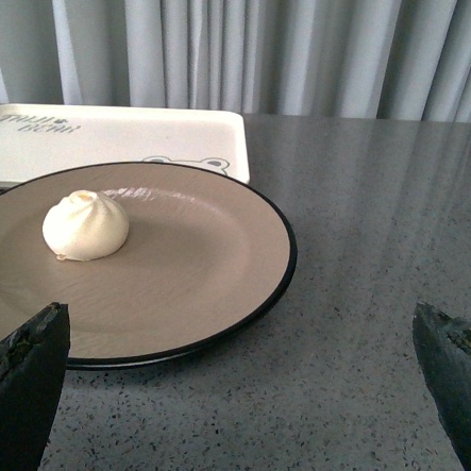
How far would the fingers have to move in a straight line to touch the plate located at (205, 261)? Roughly 19.3 cm.
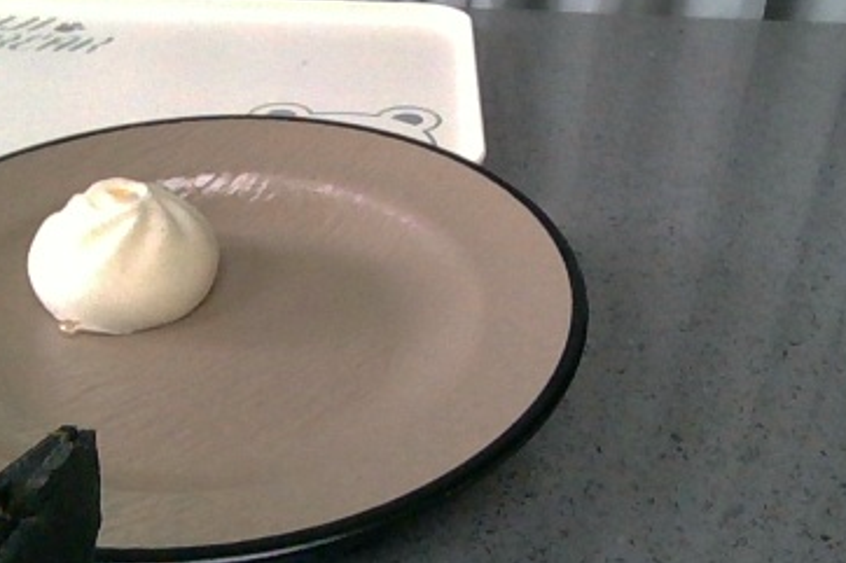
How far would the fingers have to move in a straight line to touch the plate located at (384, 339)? Roughly 19.1 cm.
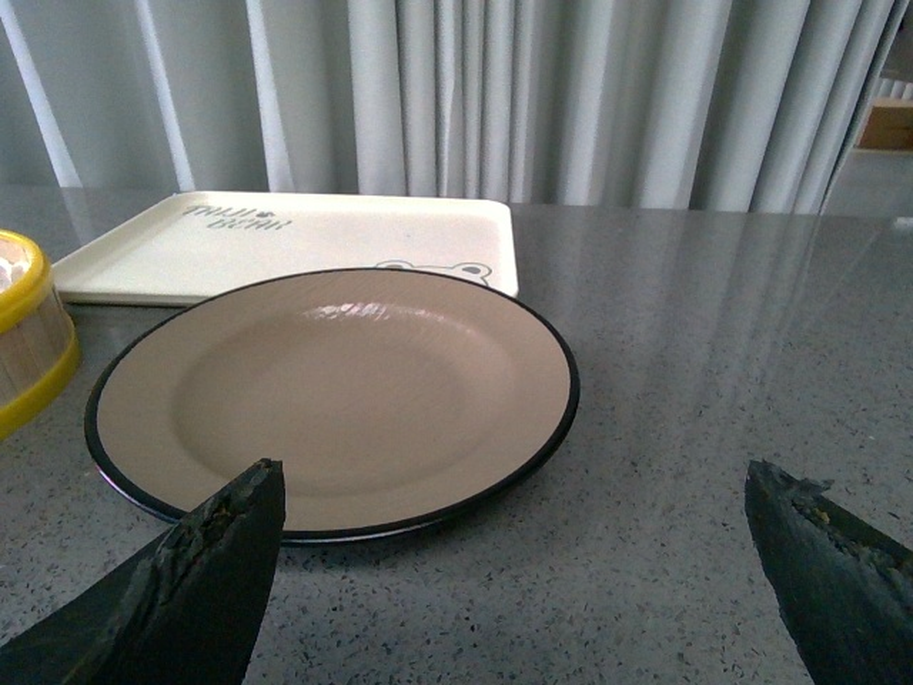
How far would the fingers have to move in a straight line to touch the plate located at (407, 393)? Roughly 20.5 cm.
